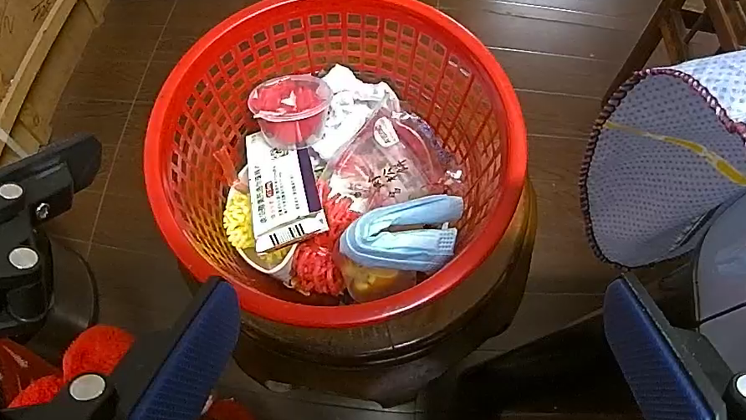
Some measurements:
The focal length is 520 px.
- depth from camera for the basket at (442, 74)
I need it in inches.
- 13 inches.
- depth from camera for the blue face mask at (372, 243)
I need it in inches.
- 11 inches.
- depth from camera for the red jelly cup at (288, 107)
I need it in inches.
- 13 inches.
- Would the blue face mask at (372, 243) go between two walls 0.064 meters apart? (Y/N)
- Y.
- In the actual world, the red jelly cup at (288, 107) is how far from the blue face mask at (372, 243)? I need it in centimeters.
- 11 centimeters.
